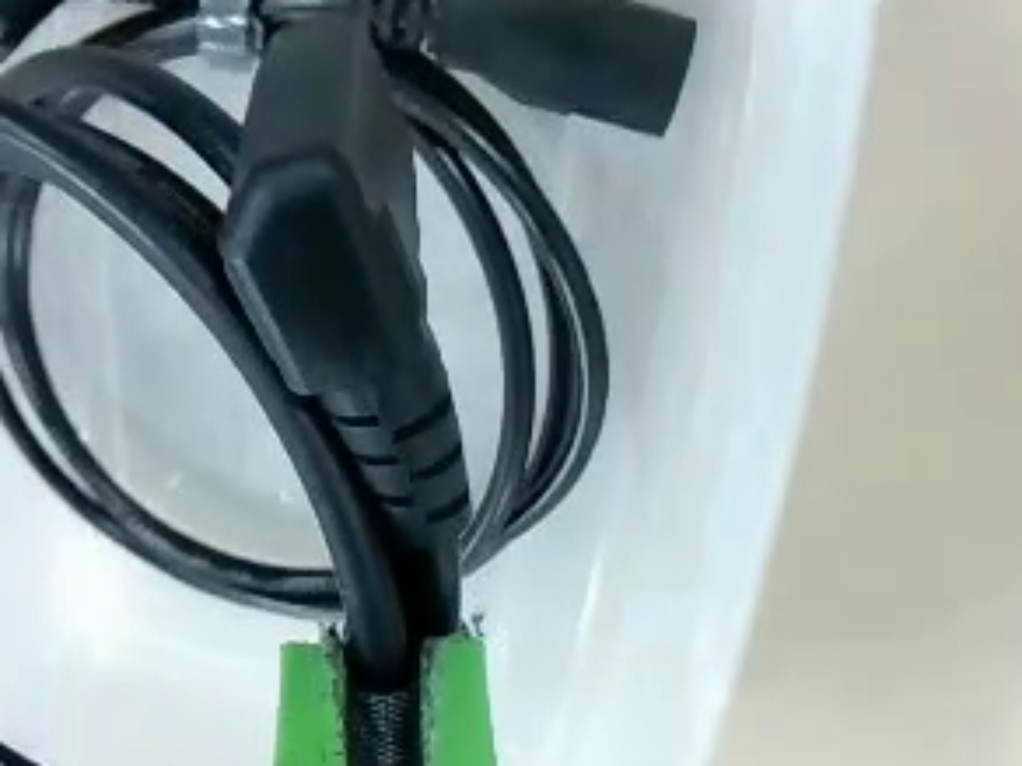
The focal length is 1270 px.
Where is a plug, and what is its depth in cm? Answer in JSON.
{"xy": [558, 47], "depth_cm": 21.7}
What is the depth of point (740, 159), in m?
0.244
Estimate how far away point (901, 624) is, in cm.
29.6
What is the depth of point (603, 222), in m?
0.256
